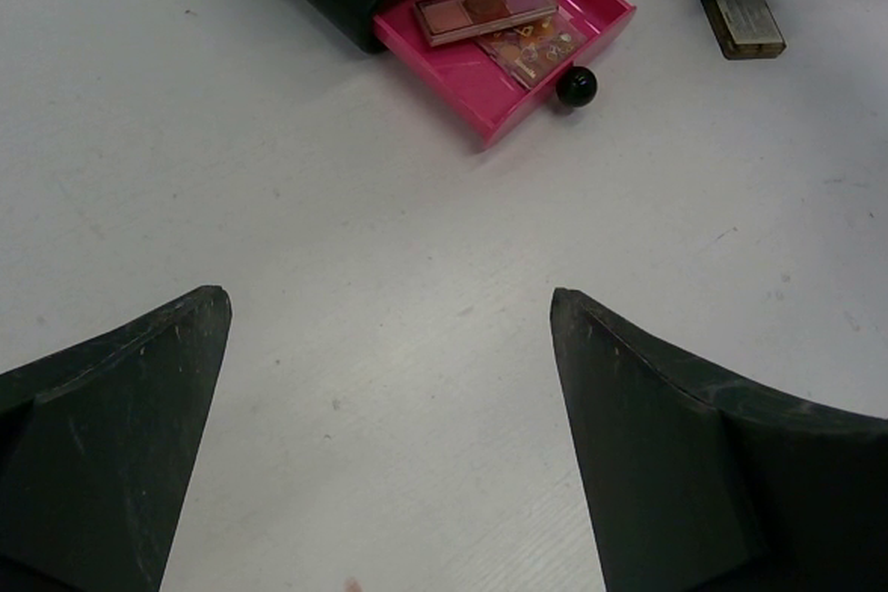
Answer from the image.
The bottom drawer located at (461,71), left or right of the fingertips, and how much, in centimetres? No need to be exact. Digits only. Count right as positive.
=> +4
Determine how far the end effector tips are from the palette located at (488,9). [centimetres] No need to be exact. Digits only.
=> 37
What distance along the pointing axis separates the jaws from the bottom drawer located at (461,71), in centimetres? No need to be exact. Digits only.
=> 31
